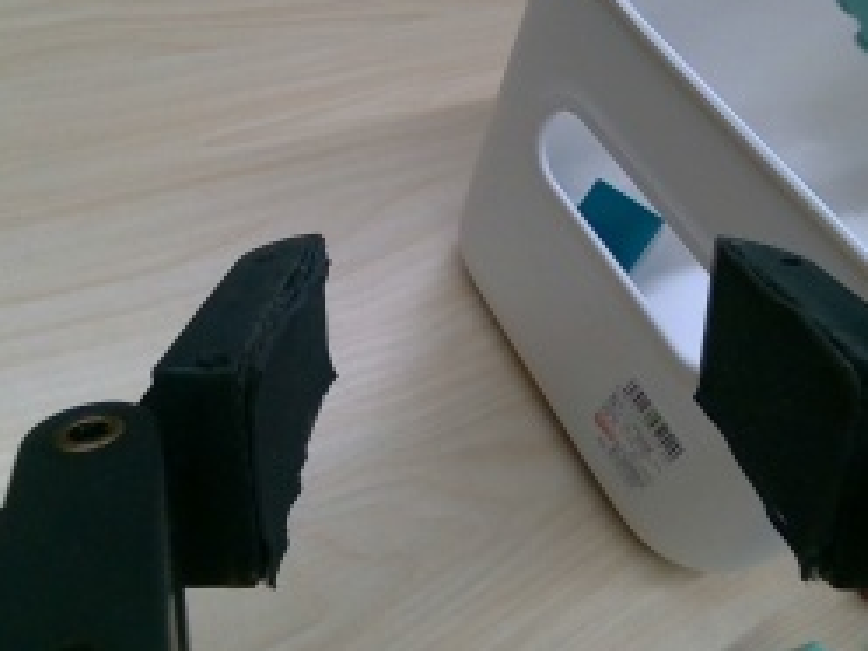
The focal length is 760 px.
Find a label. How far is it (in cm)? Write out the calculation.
Pixel: (638, 439)
Opposite edges: (607, 402), (662, 470)
Size in the image = sqrt((662 - 607)^2 + (470 - 402)^2) = 87 px
Real size: about 2.5 cm
Distance = focal length * real size / size in the image = 760 * 2.5 / 87 = 21.8 cm
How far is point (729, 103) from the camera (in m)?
0.36
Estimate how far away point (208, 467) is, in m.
0.08
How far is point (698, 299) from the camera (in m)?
0.32
